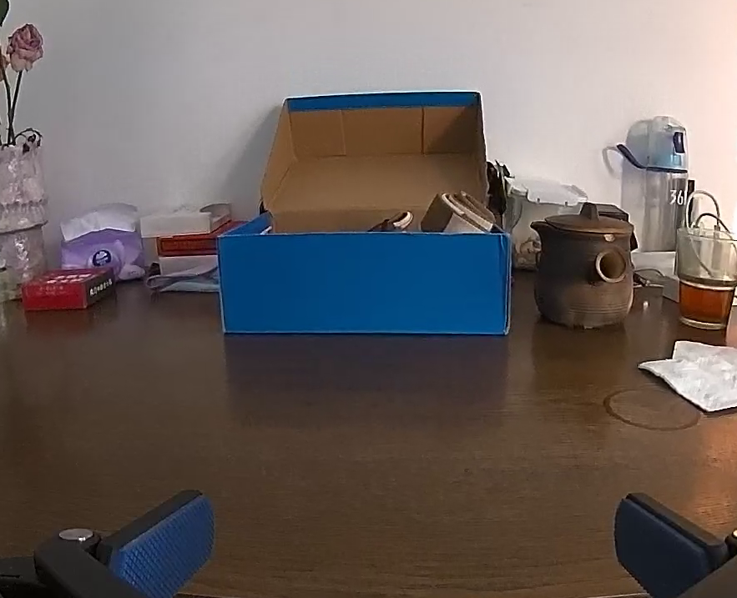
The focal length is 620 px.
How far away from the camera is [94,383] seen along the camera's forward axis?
510 millimetres

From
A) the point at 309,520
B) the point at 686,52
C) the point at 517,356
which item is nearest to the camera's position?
the point at 309,520

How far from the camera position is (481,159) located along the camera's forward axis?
82.9 centimetres

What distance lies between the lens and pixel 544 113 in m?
0.902

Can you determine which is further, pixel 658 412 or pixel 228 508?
pixel 658 412

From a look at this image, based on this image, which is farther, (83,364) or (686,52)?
(686,52)

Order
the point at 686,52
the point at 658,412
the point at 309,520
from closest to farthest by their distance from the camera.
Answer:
the point at 309,520, the point at 658,412, the point at 686,52

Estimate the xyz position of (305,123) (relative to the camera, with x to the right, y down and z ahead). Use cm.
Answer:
(-9.9, -27.2, 93.6)

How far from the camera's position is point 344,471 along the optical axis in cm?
36.5

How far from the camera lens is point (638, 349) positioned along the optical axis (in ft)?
1.822

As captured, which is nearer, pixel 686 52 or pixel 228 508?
pixel 228 508

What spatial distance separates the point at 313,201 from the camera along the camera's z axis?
0.828 metres

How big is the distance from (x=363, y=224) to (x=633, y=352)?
0.388m

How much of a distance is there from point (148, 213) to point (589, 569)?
895mm

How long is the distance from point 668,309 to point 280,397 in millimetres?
481

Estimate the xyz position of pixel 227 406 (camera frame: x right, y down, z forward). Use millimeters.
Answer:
(-107, 80, 457)

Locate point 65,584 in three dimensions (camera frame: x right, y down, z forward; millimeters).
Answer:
(-45, 41, 77)

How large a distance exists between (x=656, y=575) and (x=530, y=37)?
911 mm

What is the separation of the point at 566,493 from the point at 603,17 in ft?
2.619

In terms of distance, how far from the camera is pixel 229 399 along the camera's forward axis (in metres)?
0.471

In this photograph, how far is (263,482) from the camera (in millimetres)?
355

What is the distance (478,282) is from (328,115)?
0.465m

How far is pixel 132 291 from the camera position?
822mm
